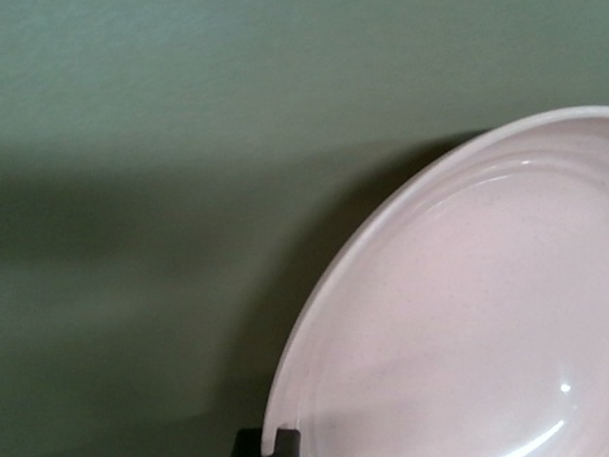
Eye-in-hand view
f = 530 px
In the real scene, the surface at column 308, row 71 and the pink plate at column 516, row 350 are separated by 117 millimetres, point to point.
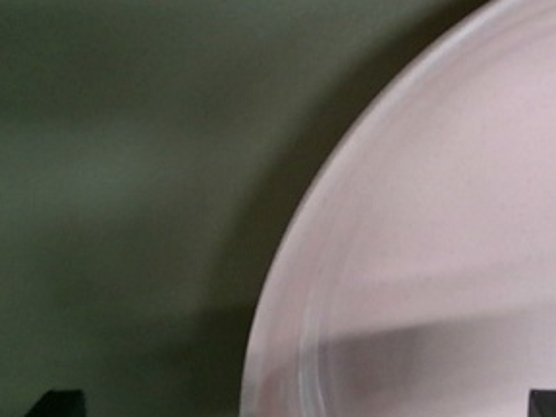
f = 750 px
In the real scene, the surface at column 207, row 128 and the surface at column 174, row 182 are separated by 13 millimetres, point to point.
